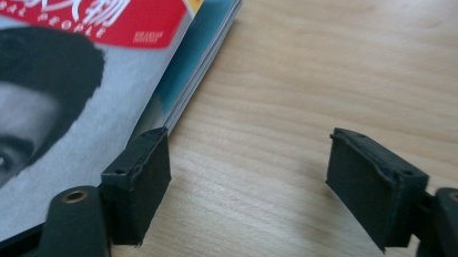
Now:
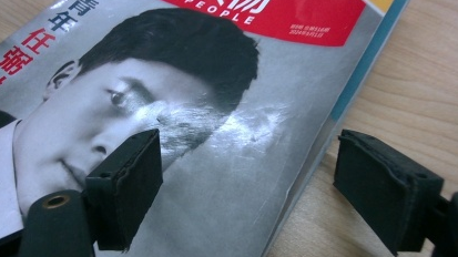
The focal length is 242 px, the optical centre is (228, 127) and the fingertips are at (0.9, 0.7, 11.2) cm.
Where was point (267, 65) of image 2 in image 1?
[111, 73]
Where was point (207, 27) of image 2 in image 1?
[59, 43]
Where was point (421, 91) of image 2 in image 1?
[255, 80]
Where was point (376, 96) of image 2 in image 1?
[217, 90]
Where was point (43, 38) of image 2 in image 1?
out of view
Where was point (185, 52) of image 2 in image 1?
[33, 70]
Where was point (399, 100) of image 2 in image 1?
[237, 90]
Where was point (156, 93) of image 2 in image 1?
out of view
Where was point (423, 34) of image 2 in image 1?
[259, 34]
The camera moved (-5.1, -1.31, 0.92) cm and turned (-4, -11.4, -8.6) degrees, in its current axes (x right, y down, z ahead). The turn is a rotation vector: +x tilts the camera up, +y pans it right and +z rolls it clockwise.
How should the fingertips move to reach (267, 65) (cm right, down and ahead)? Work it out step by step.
In image 1: (111, 73)
Lens distortion: small
Without the rotation = (111, 73) rotated by (4, 11.4, 8.6) degrees = (174, 47)
Disparity in x = 174 - 267 = -93 px
Pixels from centre = 174 - 228 = -54 px
Depth = (focal length * move right - pixels from centre * move ahead) / disparity = (242 * (-5.1) - (-54) * 0.92) / (-93) = (-1234.2 - (-49.68)) / (-93) = -1184.52 / (-93) = 12.7 cm
Right of the camera = (x - centre x) * depth / focal length = (267 - 228) * 12.7 / 242 = 2.0 cm
Down from the camera = (y - centre y) * depth / focal length = (65 - 127) * 12.7 / 242 = -3.3 cm
Offset = (right, down, depth) - fingertips = (2.0, -3.3, 12.7) - (0.9, 0.7, 11.2) = (1.1, -4.0, 1.5) cm
If I closed now, would that point be between the fingertips? no
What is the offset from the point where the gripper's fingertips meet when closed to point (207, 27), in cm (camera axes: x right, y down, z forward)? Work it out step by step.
In image 1: (59, 43)
Lens distortion: small
Without the rotation = (59, 43) rotated by (4, 11.4, 8.6) degrees = (133, 14)
Disparity in x = 133 - 207 = -74 px
Pixels from centre = 133 - 228 = -95 px
Depth = (focal length * move right - pixels from centre * move ahead) / disparity = (242 * (-5.1) - (-95) * 0.92) / (-74) = (-1234.2 - (-87.4)) / (-74) = -1146.8 / (-74) = 15.5 cm
Right of the camera = (x - centre x) * depth / focal length = (207 - 228) * 15.5 / 242 = -1.3 cm
Down from the camera = (y - centre y) * depth / focal length = (27 - 127) * 15.5 / 242 = -6.4 cm
Offset = (right, down, depth) - fingertips = (-1.3, -6.4, 15.5) - (0.9, 0.7, 11.2) = (-2.2, -7.1, 4.3) cm
If I closed now, would that point be between the fingertips? no
